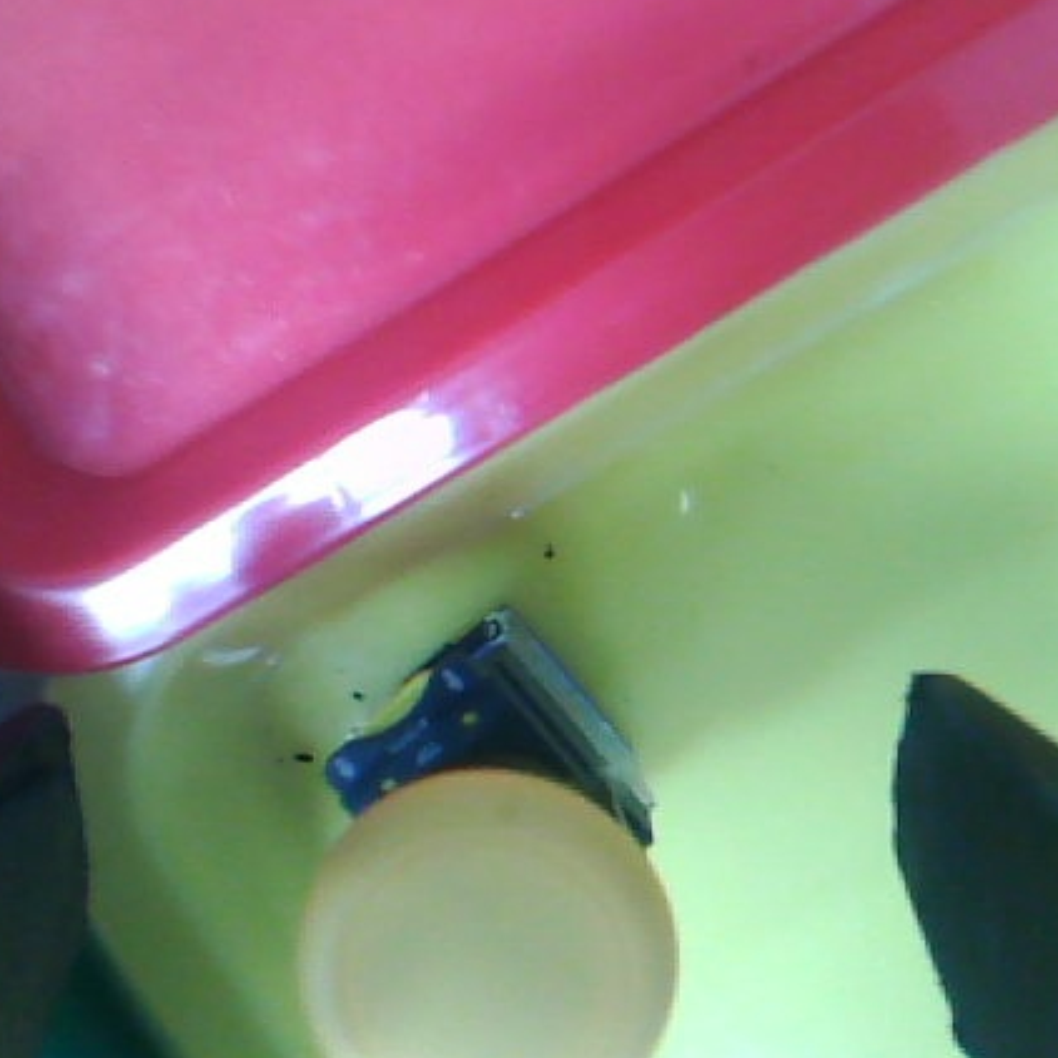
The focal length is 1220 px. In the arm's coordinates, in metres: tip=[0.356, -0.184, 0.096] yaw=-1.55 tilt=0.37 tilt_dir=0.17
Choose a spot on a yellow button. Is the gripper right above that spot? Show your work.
Yellow button: pixel (490, 918)
Spot straight below the gripper: (500, 781)
Error right in the picture ≈ -0.002 m
Error up in the picture ≈ -0.014 m
Picture right, in the arm's axes = (cos(yaw), sin(yaw)) = (cos(-1.55), sin(-1.55)) = (0.021, -1.000)
Picture up, in the arm's axes = (-sin(yaw), cos(yaw)) = (1.000, 0.021)
Move = error right × picture right + error up × picture up = -0.002 × (0.021, -1.000) + (-0.014) × (1.000, 0.021) = (-0.014, 0.002) m
Target = tip + move = (0.356, -0.184) + (-0.014, 0.002) = (0.342, -0.182) m
Length of the move = √((-0.014)² + 0.002²) = 0.014 m
Lined up (within 0.02 m)? 0.014 < 0.02, so yes
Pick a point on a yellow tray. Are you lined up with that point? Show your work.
Yellow tray: pixel (986, 510)
Spot straight below the gripper: (500, 781)
Error right in the picture ≈ 0.071 m
Error up in the picture ≈ 0.021 m
Picture right, in the arm's axes = (cos(yaw), sin(yaw)) = (cos(-1.55), sin(-1.55)) = (0.021, -1.000)
Picture up, in the arm's axes = (-sin(yaw), cos(yaw)) = (1.000, 0.021)
Move = error right × picture right + error up × picture up = 0.071 × (0.021, -1.000) + 0.021 × (1.000, 0.021) = (0.022, -0.071) m
Target = tip + move = (0.356, -0.184) + (0.022, -0.071) = (0.378, -0.255) m
Length of the move = √(0.022² + (-0.071)²) = 0.074 m
Lined up (within 0.02 m)? 0.074 ≥ 0.02, so no
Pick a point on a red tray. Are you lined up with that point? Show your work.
Red tray: pixel (312, 159)
Spot straight below the gripper: (500, 781)
Error right in the picture ≈ -0.029 m
Error up in the picture ≈ 0.077 m
Picture right, in the arm's axes = (cos(yaw), sin(yaw)) = (cos(-1.55), sin(-1.55)) = (0.021, -1.000)
Picture up, in the arm's axes = (-sin(yaw), cos(yaw)) = (1.000, 0.021)
Move = error right × picture right + error up × picture up = -0.029 × (0.021, -1.000) + 0.077 × (1.000, 0.021) = (0.076, 0.031) m
Target = tip + move = (0.356, -0.184) + (0.076, 0.031) = (0.432, -0.153) m
Length of the move = √(0.076² + 0.031²) = 0.082 m
Lined up (within 0.02 m)? 0.082 ≥ 0.02, so no
